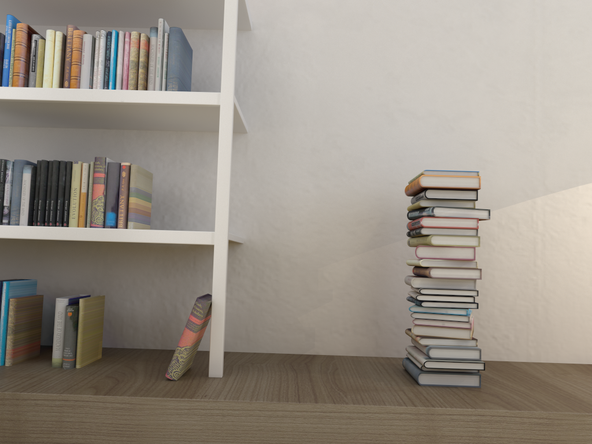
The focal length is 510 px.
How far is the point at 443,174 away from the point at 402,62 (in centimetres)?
71

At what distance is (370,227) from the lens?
2.12 metres

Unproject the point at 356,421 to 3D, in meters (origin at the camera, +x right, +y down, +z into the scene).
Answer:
(0.16, 0.54, 1.38)

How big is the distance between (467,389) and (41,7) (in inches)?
83.3

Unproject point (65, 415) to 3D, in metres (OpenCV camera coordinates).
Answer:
(-0.62, 0.52, 1.39)

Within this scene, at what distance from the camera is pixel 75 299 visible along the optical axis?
5.86 ft

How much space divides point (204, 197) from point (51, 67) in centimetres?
73

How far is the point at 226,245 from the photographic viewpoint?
1.67m

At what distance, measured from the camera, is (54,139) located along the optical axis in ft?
7.11

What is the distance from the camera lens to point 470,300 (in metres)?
1.66

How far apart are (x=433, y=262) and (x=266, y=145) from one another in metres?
0.87

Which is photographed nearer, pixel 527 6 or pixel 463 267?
pixel 463 267

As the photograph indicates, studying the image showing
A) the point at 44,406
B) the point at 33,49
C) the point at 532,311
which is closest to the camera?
the point at 44,406

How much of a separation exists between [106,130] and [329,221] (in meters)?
1.02

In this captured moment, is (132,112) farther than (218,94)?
Yes

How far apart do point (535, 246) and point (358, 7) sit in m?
1.25

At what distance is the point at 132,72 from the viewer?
178cm

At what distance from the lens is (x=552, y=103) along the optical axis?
2.15 m

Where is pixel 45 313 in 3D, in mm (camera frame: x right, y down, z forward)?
(-1034, 378, 2116)

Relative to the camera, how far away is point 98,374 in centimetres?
163

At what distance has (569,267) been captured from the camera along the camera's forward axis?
2100mm

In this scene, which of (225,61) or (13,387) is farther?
(225,61)

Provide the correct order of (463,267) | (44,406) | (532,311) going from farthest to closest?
(532,311) > (463,267) > (44,406)
